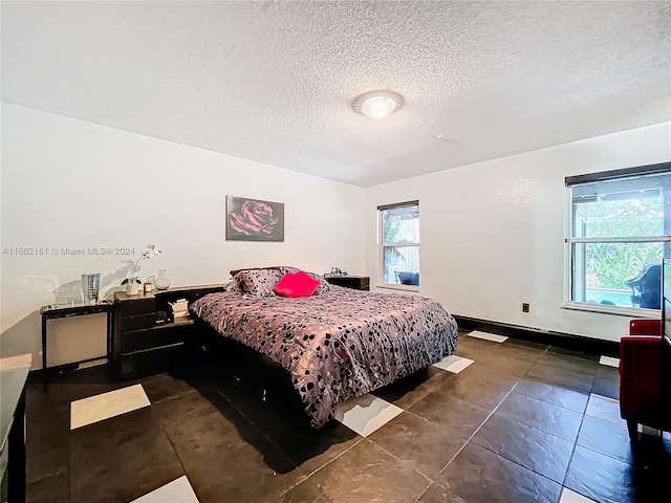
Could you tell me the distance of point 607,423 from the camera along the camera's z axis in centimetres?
186

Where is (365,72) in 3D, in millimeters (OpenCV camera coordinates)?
(207, -1238, 1971)

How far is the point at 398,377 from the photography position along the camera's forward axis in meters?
2.19

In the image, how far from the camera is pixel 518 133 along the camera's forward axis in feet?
9.82

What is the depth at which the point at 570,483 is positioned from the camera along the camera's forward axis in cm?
139

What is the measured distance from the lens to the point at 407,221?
5.02m

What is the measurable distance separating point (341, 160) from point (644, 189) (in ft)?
10.8

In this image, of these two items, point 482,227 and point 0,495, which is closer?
point 0,495

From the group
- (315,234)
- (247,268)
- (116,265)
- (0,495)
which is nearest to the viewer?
(0,495)

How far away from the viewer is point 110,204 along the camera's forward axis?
9.41 ft

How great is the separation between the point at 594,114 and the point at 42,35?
4140 millimetres

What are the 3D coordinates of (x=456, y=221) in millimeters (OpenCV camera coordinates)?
(1805, -446, 4242)

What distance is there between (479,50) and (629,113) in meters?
1.90

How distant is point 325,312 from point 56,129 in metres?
2.98

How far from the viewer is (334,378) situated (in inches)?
69.8

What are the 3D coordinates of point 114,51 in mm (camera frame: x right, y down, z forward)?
(-1394, -1261, 1797)

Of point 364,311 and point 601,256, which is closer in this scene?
point 364,311

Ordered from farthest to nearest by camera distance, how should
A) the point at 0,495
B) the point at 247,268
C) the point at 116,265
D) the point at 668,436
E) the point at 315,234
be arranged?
1. the point at 315,234
2. the point at 247,268
3. the point at 116,265
4. the point at 668,436
5. the point at 0,495

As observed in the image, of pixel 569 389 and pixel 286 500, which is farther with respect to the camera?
pixel 569 389

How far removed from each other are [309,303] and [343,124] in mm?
1797

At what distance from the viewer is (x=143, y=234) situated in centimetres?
306

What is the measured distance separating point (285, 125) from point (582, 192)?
135 inches

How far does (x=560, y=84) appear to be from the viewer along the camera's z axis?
6.86ft
